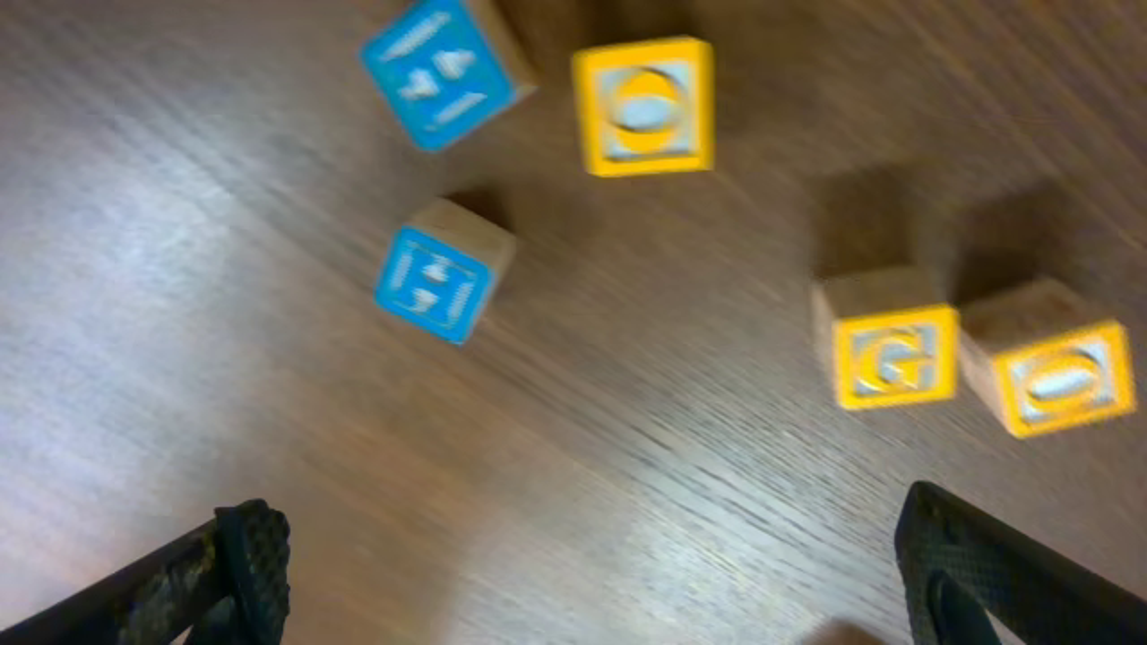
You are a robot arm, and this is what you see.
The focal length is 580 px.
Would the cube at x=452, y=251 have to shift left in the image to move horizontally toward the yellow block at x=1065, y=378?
no
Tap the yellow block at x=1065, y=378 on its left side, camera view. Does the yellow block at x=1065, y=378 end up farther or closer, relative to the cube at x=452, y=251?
farther
